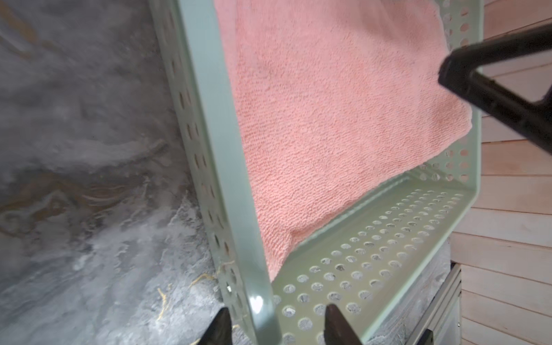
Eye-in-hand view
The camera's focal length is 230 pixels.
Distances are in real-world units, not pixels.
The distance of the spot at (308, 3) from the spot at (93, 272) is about 204 mm.
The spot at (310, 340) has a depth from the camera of 131 mm.
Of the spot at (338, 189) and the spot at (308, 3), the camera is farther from the spot at (338, 189).
